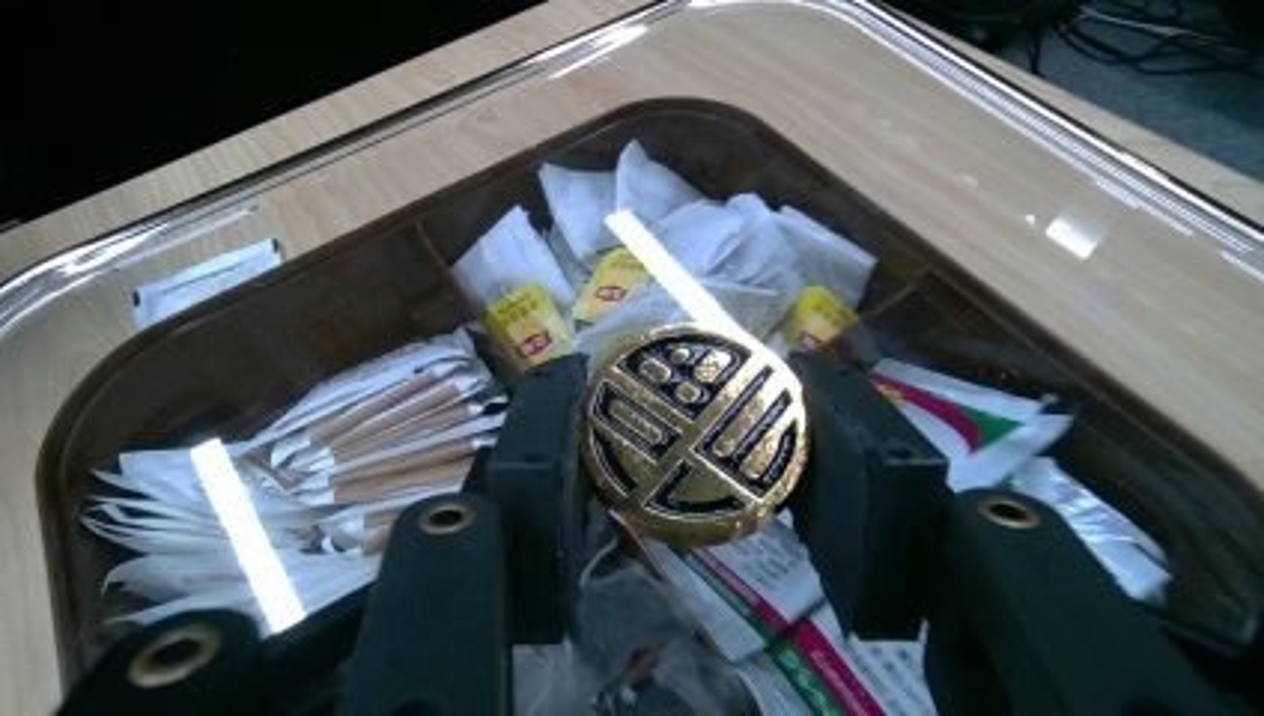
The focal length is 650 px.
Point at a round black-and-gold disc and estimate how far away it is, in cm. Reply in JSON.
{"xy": [696, 416], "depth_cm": 9.1}
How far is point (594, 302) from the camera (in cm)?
22.7
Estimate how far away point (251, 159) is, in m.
0.355
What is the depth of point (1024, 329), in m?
0.185
